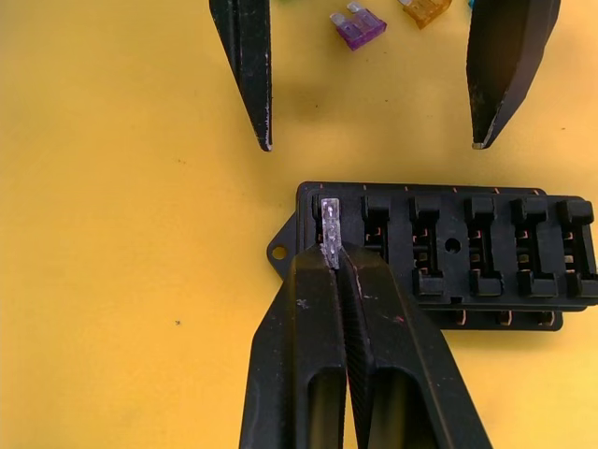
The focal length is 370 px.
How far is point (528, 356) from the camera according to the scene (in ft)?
0.424

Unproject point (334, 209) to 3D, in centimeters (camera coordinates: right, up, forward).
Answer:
(1.1, 0.4, 10.9)

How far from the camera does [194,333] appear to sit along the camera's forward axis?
0.125 m

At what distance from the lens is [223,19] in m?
0.100

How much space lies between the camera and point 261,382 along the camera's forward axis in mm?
58

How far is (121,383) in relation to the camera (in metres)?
0.119

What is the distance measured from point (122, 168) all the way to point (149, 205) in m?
0.018

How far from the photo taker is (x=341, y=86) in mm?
152

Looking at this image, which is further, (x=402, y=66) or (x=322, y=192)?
(x=402, y=66)

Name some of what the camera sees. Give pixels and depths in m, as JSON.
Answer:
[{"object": "fuse box", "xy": [449, 252], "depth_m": 0.113}]

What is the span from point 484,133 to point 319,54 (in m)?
0.075

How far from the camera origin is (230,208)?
0.135 meters

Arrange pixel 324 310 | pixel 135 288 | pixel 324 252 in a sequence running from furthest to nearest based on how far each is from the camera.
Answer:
pixel 135 288 → pixel 324 252 → pixel 324 310

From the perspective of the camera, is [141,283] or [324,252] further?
[141,283]

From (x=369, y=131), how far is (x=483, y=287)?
74 mm

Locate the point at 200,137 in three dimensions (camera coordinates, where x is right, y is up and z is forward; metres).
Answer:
(-0.037, 0.033, 0.141)

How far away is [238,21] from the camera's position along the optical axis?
0.100m

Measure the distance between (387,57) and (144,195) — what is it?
0.115 m
